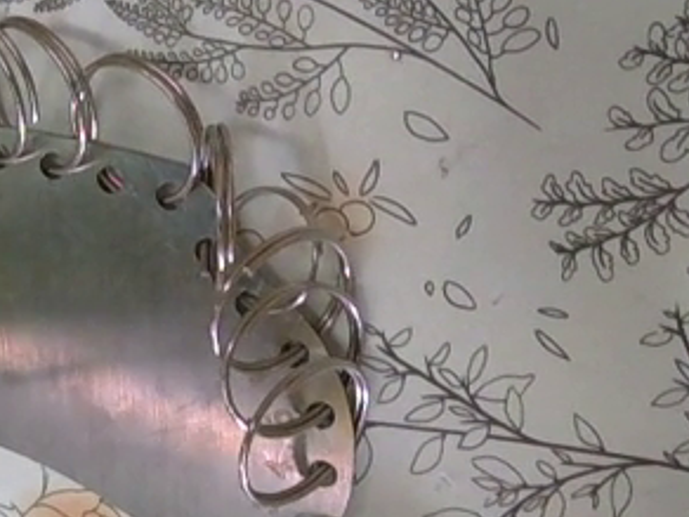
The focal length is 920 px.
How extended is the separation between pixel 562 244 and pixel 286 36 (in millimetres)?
47

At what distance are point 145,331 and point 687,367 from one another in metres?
0.077

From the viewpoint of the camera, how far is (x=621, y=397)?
0.128 meters

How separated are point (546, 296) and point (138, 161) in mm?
61

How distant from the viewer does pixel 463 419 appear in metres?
0.132

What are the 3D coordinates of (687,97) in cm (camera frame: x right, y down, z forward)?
(4.3, -2.0, 12.0)

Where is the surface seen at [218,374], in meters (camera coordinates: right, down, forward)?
(-0.019, 0.017, 0.138)

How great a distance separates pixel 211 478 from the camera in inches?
5.57

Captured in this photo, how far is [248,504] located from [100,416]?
2.7 cm

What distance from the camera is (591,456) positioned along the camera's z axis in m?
0.130

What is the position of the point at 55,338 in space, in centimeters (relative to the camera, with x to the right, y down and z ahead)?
(-4.6, 1.3, 14.3)

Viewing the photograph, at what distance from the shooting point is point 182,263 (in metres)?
0.136

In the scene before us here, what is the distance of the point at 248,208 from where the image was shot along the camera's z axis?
13.3 centimetres

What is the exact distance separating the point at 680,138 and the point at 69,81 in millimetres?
85

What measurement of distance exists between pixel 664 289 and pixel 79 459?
9.2 centimetres

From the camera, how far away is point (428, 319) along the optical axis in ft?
0.430

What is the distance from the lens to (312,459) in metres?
0.138

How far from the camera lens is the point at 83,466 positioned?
0.478ft
